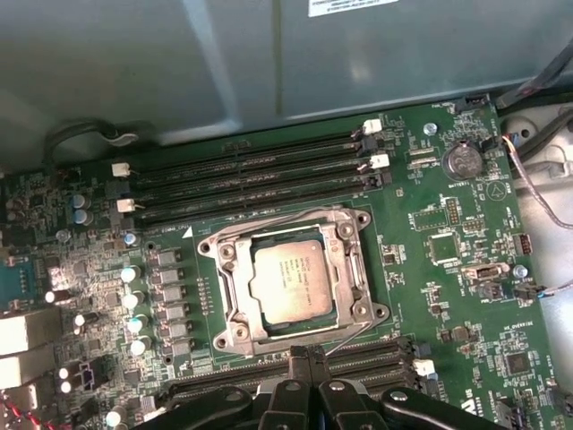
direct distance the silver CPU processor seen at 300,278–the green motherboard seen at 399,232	6.6 centimeters.
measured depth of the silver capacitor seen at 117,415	19.3 centimeters.
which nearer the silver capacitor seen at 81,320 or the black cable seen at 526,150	The silver capacitor.
